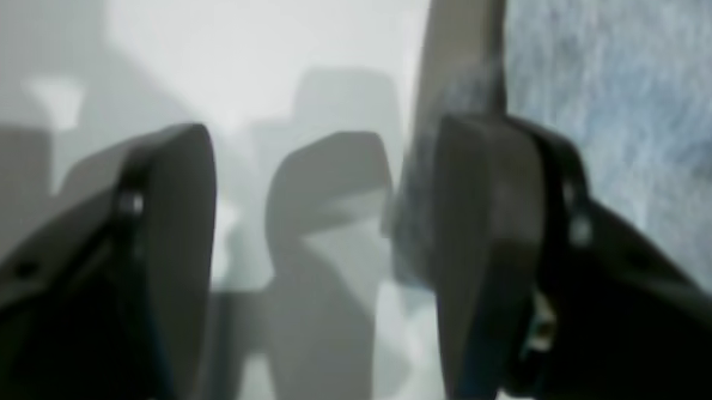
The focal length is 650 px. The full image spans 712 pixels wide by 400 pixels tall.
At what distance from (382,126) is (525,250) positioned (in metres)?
0.07

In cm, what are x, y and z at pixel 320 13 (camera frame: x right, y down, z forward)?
(-0.8, -4.1, 14.3)

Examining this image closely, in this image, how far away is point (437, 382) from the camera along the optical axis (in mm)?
166

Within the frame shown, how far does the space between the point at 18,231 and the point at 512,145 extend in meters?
0.10

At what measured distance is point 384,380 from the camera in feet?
0.53

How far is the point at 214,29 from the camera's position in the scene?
0.453 ft

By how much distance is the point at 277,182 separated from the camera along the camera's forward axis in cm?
14.7

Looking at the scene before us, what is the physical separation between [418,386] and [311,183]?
2.33 inches

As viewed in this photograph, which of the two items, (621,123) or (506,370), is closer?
(506,370)

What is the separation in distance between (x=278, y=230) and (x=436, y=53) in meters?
0.06

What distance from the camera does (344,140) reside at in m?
0.15

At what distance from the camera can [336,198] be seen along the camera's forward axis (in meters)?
0.15

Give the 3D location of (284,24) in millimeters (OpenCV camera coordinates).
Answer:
(-16, -38, 142)

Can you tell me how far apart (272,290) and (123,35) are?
0.06 meters

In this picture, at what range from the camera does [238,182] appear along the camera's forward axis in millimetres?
144

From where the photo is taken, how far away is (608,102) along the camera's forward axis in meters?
0.16

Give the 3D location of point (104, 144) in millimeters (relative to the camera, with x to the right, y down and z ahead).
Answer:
(-53, -12, 136)

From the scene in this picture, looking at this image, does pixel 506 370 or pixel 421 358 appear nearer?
pixel 506 370

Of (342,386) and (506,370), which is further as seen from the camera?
(342,386)

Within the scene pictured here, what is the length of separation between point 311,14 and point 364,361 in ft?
0.27

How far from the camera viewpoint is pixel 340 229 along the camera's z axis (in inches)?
6.00
